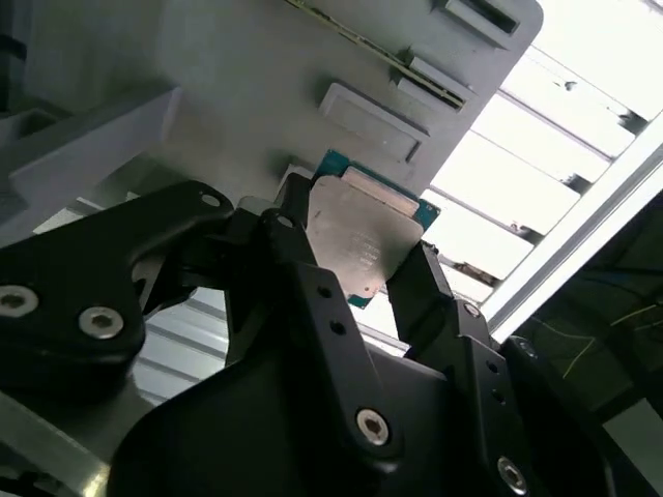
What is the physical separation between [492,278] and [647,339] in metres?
1.426

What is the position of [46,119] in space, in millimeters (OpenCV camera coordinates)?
(-149, -66, 213)

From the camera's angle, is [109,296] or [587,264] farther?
[587,264]

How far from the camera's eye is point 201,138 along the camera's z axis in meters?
0.225

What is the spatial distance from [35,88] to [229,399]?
0.232 meters

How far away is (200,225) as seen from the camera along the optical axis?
0.100 m

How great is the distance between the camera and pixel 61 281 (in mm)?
66

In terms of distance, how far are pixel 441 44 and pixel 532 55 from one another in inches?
1.91

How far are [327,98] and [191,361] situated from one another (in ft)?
0.778

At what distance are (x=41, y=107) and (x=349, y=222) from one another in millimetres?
192

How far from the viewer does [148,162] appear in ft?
0.766

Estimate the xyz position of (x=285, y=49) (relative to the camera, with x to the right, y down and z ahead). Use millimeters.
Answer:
(-22, -96, 200)

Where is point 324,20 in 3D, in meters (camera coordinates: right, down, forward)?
(-0.002, -0.097, 0.176)

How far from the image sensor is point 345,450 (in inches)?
2.27

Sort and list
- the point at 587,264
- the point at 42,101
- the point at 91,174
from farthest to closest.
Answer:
the point at 587,264 → the point at 42,101 → the point at 91,174

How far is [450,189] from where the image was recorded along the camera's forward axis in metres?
0.241

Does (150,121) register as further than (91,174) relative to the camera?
Yes

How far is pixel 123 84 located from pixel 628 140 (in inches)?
10.74

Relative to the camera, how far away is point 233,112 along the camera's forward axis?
0.217 m

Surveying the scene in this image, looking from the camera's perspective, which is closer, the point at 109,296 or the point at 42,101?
the point at 109,296

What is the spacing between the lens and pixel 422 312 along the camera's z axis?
0.437 feet

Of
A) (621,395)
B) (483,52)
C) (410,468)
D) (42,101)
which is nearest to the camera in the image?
(410,468)

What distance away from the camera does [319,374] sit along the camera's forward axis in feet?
0.224
